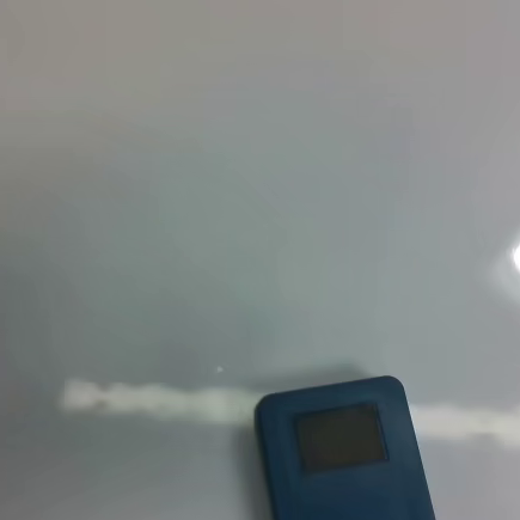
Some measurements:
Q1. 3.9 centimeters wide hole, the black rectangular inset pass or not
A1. Yes

